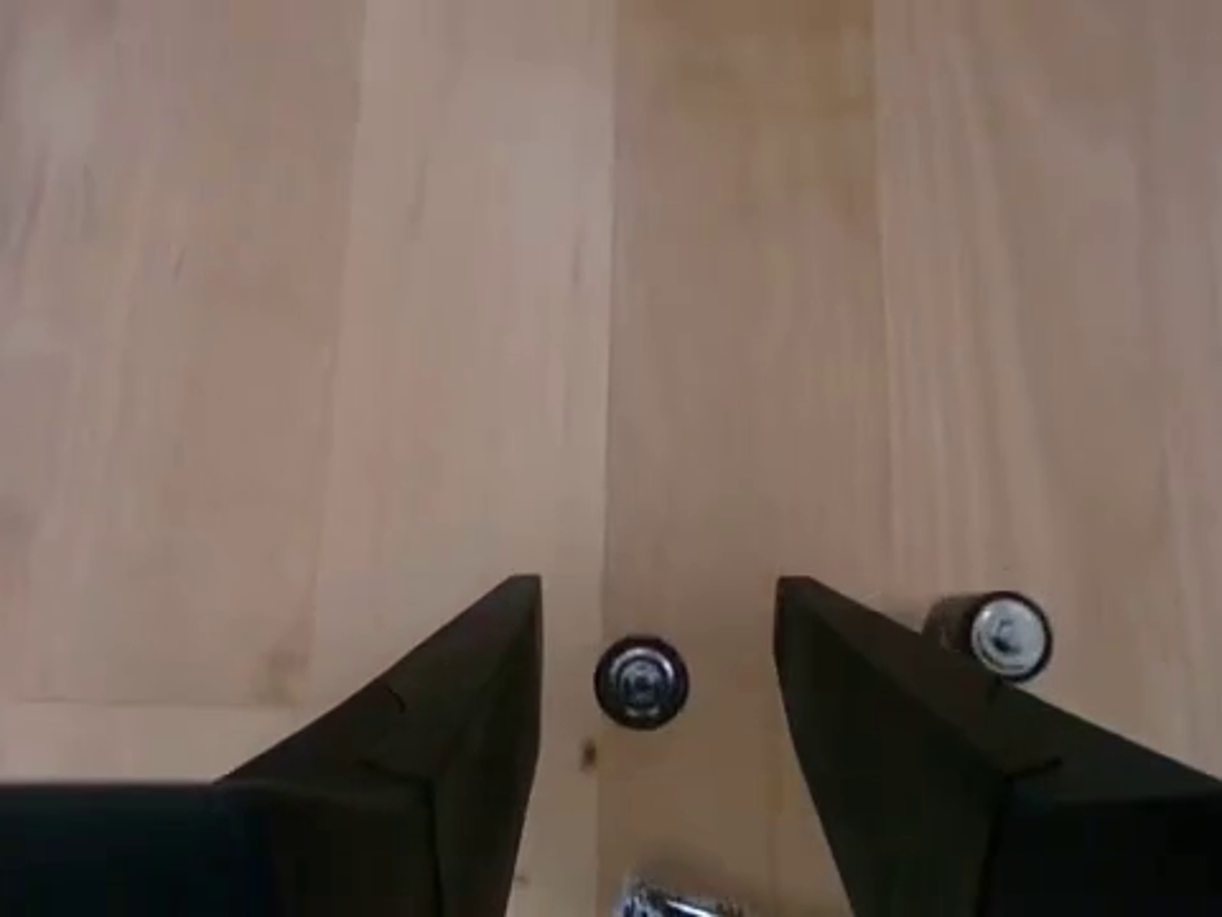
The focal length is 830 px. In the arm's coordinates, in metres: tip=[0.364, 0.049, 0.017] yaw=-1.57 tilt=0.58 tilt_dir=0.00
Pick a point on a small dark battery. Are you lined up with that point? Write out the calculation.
Small dark battery: pixel (989, 625)
Spot straight below the gripper: (664, 619)
Gap right in the image: about 0.034 m
Gap up in the image: about -0.003 m
Image right, in the arm's axes = (cos(yaw), sin(yaw)) = (cos(-1.57), sin(-1.57)) = (0.001, -1.000)
Image up, in the arm's axes = (-sin(yaw), cos(yaw)) = (1.000, 0.001)
Move = gap right * image right + gap up * image up = 0.034 * (0.001, -1.000) + (-0.003) * (1.000, 0.001) = (-0.003, -0.034) m
New position = tip + move = (0.364, 0.049) + (-0.003, -0.034) = (0.361, 0.015) m
Length of the move = sqrt((-0.003)^2 + (-0.034)^2) = 0.034 m
Lined up (within 0.02 m)? 0.034 >= 0.02, so no
